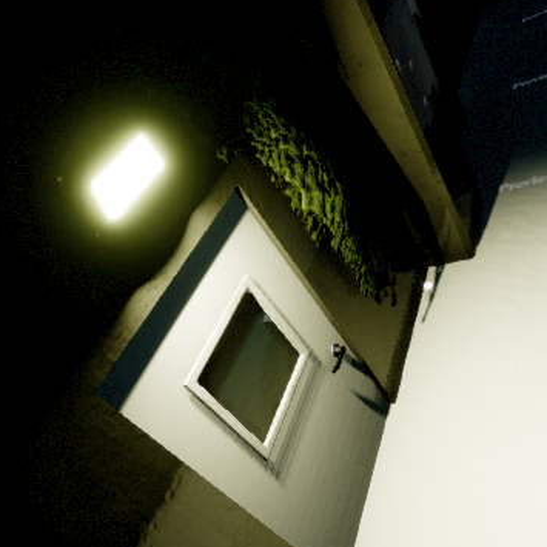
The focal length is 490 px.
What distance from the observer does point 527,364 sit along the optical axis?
3.74 m

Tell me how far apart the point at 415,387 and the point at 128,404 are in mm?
2741

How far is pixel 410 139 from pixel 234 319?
2472 mm

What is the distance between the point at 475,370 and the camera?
3981 millimetres

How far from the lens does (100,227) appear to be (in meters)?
2.19

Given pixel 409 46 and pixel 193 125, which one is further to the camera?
pixel 409 46

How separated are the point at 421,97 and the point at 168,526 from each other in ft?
12.8

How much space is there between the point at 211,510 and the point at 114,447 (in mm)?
677

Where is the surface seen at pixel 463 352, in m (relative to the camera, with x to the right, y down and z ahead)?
(1.67, 0.70, 4.19)

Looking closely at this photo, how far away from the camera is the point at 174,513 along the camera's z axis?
2.32 meters

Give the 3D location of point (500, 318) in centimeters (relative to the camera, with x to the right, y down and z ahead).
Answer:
(202, 40, 423)

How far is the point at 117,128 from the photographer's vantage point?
2335 millimetres

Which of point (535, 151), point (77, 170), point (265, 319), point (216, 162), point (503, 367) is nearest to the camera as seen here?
point (77, 170)

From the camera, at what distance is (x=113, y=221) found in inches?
87.0

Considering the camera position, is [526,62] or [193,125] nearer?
[193,125]

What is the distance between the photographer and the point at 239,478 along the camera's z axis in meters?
2.73

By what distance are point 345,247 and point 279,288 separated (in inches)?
26.8

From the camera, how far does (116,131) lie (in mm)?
2318

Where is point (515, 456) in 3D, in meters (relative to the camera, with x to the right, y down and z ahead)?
(1.70, 1.29, 3.27)

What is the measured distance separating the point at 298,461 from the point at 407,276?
92.5 inches

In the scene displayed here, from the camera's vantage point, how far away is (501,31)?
352 inches

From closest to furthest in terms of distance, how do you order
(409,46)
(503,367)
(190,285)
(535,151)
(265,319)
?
(190,285) → (265,319) → (503,367) → (409,46) → (535,151)

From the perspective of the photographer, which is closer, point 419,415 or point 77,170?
point 77,170
